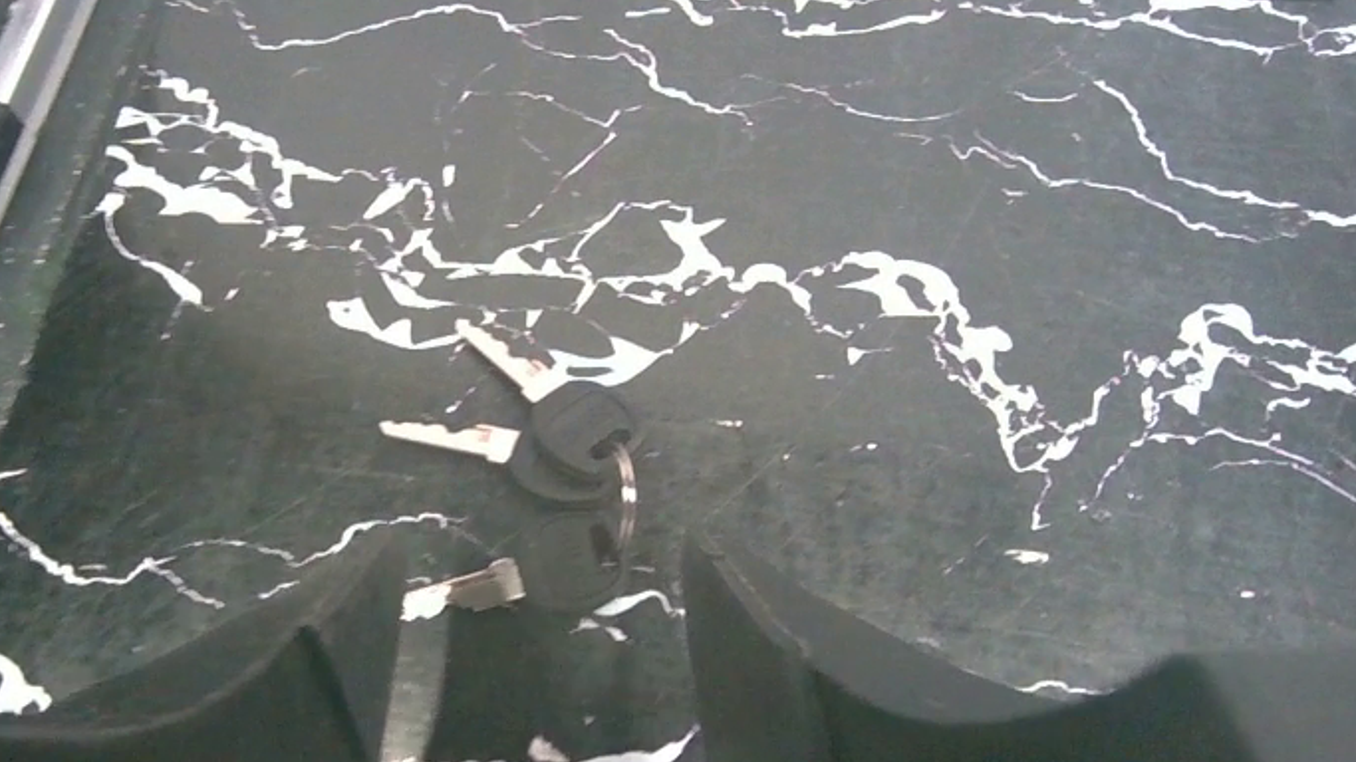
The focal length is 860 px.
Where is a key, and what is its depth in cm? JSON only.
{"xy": [493, 443], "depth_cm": 18.9}
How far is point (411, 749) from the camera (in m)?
0.171
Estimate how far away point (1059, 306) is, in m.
0.201
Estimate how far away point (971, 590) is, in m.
0.179
